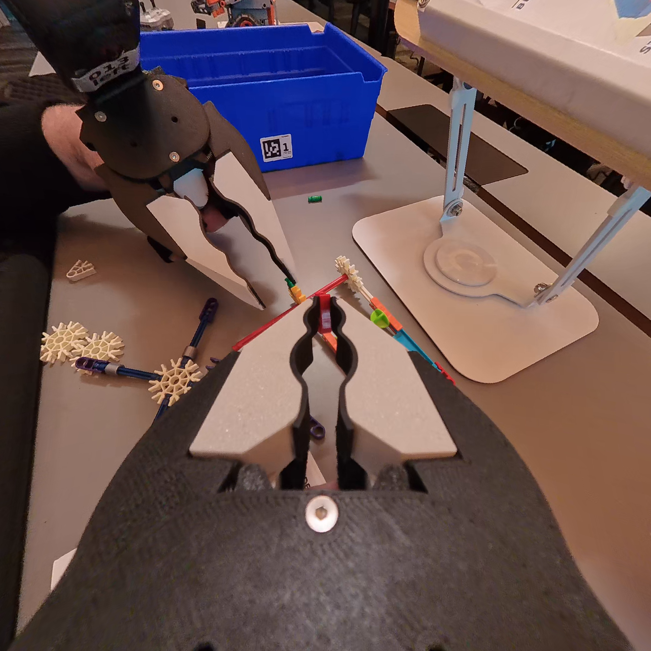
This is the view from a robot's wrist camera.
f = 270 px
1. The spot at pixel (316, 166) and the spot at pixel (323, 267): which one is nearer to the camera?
Going with the spot at pixel (323, 267).
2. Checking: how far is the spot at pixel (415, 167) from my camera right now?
Its depth is about 401 mm.
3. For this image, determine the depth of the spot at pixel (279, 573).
The camera is 43 mm from the spot at pixel (279, 573).
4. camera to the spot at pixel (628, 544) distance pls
Its depth is about 171 mm.
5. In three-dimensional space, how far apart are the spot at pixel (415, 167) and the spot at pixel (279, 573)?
Around 470 mm.
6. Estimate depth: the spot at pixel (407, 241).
Roughly 312 mm from the viewpoint.
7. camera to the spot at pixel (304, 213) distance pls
339 mm.
